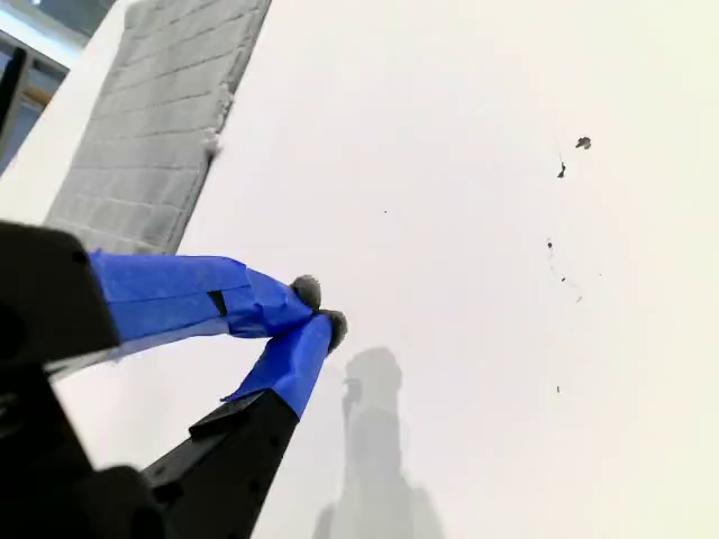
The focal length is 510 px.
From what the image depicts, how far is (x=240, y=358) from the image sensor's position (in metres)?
0.191

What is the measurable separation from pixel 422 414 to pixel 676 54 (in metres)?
0.110

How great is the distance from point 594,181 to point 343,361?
0.088 meters

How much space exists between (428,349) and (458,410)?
0.062 feet

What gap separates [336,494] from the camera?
0.475 ft

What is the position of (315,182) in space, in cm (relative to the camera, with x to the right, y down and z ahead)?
(-1.9, -3.4, 20.1)

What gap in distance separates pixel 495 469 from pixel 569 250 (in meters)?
0.055

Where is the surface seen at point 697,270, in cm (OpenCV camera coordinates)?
(6.9, 0.0, 10.5)

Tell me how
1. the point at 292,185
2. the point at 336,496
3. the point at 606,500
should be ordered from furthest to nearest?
the point at 292,185 → the point at 336,496 → the point at 606,500

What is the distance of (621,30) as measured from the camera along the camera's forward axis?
0.445 ft

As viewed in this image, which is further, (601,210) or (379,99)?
(379,99)

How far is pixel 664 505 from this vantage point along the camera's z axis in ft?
0.313

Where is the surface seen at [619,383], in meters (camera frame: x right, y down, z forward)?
(0.054, 0.024, 0.108)

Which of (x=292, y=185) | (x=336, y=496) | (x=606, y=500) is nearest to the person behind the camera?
(x=606, y=500)

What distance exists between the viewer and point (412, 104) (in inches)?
7.08

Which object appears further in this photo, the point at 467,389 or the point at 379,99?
the point at 379,99

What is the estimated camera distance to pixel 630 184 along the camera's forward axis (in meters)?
0.120

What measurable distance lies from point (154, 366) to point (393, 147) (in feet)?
0.467

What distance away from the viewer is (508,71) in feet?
0.513

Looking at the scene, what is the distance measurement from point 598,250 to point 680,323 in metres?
0.024

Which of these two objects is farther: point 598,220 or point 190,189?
point 190,189

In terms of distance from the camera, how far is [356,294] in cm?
16.6

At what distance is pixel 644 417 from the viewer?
103mm
